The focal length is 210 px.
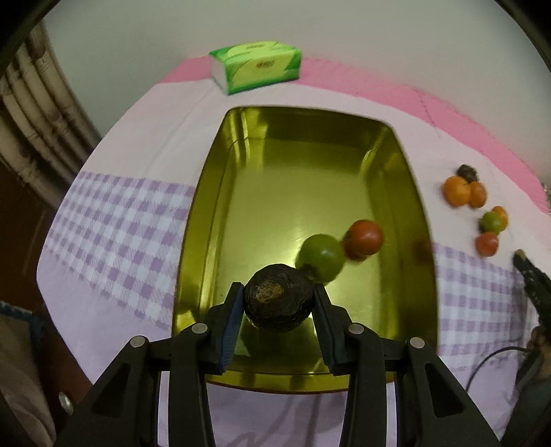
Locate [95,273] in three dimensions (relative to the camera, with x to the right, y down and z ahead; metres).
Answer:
(-0.193, 0.043, 0.163)

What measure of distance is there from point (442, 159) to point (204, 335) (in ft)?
1.172

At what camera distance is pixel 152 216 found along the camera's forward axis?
188 millimetres

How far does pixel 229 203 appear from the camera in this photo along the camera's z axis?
0.193 meters

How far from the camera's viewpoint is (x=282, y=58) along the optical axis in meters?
0.249

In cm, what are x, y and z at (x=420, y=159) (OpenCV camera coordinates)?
(19.9, -10.1, 23.0)

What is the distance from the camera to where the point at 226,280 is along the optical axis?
0.543 feet

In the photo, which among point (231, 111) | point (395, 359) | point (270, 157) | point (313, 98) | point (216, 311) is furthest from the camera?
point (313, 98)

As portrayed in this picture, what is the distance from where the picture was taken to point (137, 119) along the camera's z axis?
0.264 meters

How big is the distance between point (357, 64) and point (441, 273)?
440 mm

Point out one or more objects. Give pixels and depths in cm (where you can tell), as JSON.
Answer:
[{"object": "cable", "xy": [487, 358]}, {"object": "green tissue pack", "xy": [257, 67], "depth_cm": 24.9}, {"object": "gold tin tray", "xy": [207, 220], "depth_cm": 16.7}, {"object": "green fruit", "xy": [322, 257], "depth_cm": 14.2}, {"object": "dark brown wrinkled fruit", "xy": [277, 297], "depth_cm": 10.8}, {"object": "red tomato", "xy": [364, 238], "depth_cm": 15.6}]

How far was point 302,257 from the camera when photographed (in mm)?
147

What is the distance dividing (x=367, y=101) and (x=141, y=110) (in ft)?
1.296

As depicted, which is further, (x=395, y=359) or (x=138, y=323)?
(x=138, y=323)

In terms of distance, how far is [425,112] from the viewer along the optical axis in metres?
0.286

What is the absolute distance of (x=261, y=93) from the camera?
27.8 cm

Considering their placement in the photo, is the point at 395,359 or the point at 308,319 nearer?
the point at 395,359

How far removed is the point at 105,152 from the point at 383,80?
21.46 inches
